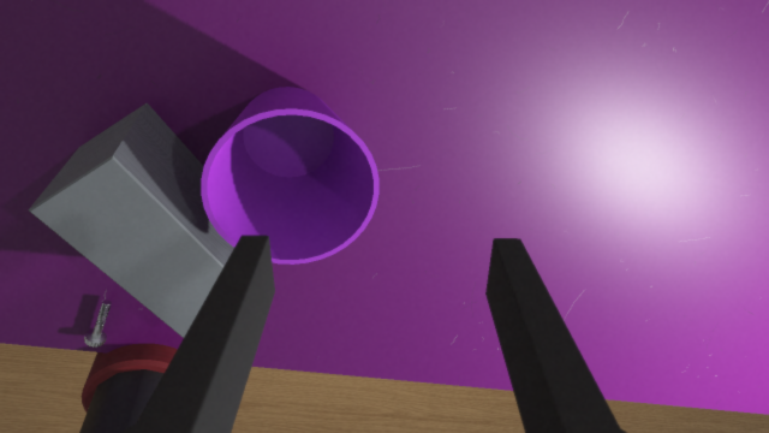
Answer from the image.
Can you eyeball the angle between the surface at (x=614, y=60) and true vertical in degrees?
approximately 90°
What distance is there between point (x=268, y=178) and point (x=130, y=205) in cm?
approximately 9.7 cm
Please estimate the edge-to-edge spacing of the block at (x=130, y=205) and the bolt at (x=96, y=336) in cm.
approximately 6.8 cm
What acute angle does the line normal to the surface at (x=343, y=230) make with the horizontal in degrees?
approximately 10°
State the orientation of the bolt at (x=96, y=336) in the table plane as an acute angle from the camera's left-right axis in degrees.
approximately 62°
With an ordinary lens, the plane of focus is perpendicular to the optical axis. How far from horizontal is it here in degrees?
approximately 33°
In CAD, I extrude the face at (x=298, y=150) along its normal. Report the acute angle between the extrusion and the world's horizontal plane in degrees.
approximately 90°
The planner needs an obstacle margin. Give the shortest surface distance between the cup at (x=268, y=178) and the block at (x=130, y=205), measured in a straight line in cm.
approximately 1.3 cm
